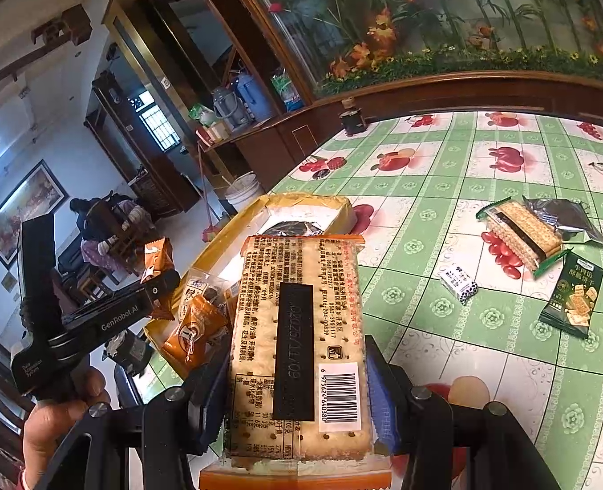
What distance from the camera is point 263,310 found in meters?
0.111

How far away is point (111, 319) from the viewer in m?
0.141

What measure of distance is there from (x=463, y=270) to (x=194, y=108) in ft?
7.152

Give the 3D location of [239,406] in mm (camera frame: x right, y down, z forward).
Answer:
(-22, 58, 85)

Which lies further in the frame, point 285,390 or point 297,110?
point 297,110

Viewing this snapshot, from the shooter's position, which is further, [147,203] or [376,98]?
[147,203]

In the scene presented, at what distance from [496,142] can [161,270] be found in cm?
53.4

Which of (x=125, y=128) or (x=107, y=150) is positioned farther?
(x=107, y=150)

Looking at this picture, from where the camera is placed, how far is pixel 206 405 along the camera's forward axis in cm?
6.6

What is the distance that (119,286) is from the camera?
289.2cm

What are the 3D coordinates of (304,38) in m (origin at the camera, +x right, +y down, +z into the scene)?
(0.022, -1.157, 1.205)

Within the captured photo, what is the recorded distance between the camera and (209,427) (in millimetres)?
64

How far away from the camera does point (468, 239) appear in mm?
257

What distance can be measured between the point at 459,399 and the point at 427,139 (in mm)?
472

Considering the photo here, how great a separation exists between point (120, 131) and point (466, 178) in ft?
13.477

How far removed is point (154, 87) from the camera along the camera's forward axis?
73.24 inches

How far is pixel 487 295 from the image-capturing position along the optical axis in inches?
7.92

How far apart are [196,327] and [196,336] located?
1.1cm

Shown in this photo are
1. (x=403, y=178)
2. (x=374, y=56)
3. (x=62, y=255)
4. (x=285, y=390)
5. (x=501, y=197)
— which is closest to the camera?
(x=285, y=390)

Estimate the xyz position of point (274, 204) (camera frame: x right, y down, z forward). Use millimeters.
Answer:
(-44, -68, 456)

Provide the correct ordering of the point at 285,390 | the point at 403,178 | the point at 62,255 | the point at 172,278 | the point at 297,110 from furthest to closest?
1. the point at 62,255
2. the point at 297,110
3. the point at 403,178
4. the point at 172,278
5. the point at 285,390

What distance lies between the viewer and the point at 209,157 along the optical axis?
2.209 m

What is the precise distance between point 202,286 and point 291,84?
145.4 cm
